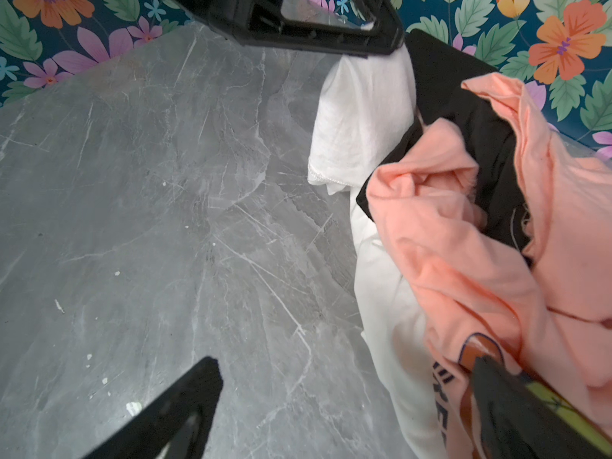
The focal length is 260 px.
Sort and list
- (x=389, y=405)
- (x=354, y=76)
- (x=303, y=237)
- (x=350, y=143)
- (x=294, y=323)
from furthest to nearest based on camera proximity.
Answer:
(x=303, y=237) > (x=294, y=323) > (x=389, y=405) > (x=350, y=143) > (x=354, y=76)

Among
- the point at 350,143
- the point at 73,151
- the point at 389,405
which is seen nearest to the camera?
the point at 350,143

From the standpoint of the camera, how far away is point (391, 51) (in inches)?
5.31

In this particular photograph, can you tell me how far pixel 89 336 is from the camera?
0.874 ft

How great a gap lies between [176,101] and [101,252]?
0.226 m

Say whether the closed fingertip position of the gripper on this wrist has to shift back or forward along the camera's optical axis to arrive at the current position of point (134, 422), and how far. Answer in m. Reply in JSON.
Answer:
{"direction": "back", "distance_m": 0.025}

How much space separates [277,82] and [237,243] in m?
0.256

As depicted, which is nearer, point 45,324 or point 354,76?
point 354,76

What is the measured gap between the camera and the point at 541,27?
26.9cm

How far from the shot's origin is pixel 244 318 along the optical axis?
250 mm

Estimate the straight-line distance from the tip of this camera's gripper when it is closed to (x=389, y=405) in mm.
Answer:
144

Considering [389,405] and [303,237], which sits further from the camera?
[303,237]

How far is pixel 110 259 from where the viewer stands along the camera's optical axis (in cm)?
30.0

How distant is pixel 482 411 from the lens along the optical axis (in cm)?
7.9

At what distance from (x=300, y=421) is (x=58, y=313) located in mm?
245

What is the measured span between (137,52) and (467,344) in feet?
2.007

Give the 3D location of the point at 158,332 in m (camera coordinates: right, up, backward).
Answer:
(-0.130, -0.086, -0.258)

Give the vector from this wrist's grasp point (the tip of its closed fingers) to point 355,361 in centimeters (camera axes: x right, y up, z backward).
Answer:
(2.9, -5.7, -12.3)

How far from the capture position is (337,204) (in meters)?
0.289

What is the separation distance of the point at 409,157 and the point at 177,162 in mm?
297

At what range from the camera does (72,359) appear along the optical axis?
260 millimetres

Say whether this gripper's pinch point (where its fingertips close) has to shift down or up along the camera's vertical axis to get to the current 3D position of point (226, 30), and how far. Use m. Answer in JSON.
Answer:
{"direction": "up", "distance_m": 0.125}

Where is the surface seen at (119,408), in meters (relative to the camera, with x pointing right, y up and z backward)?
(-0.146, -0.133, -0.235)

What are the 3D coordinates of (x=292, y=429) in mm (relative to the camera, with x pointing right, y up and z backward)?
(-8, -143, -205)

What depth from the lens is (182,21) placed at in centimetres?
57.3

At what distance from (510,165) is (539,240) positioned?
2.14 inches

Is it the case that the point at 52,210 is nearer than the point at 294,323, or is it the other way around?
the point at 294,323
